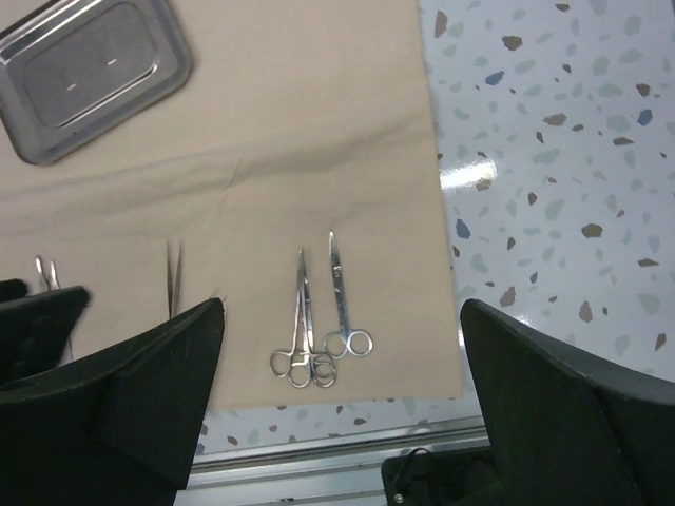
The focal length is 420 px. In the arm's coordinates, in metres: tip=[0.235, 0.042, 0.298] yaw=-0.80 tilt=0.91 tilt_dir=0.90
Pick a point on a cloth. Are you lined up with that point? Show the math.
Cloth: at (296, 134)
Going straight down, the gripper lands at: (391, 282)
Offset right in the image: about -0.100 m
Offset up in the image: about 0.157 m
Image right, in the arm's axes = (cos(yaw), sin(yaw)) = (cos(-0.80), sin(-0.80)) = (0.697, -0.717)
Image up, in the arm's axes = (-sin(yaw), cos(yaw)) = (0.717, 0.697)
Move = offset right * image right + offset up * image up = -0.100 * (0.697, -0.717) + 0.157 * (0.717, 0.697) = (0.043, 0.181) m
Goal = tip + move = (0.235, 0.042) + (0.043, 0.181) = (0.278, 0.223) m
Length of the move = sqrt(0.043^2 + 0.181^2) = 0.186 m
Lined up (within 0.02 m)? 0.186 >= 0.02, so no
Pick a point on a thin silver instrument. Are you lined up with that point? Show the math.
Thin silver instrument: at (348, 336)
Going straight down, the gripper lands at: (391, 282)
Offset right in the image: about -0.045 m
Offset up in the image: about -0.058 m
Image right, in the arm's axes = (cos(yaw), sin(yaw)) = (cos(-0.80), sin(-0.80)) = (0.697, -0.717)
Image up, in the arm's axes = (-sin(yaw), cos(yaw)) = (0.717, 0.697)
Move = offset right * image right + offset up * image up = -0.045 * (0.697, -0.717) + (-0.058) * (0.717, 0.697) = (-0.073, -0.008) m
Goal = tip + move = (0.235, 0.042) + (-0.073, -0.008) = (0.162, 0.034) m
Length of the move = sqrt((-0.073)^2 + (-0.008)^2) = 0.073 m
Lined up (within 0.02 m)? 0.073 >= 0.02, so no
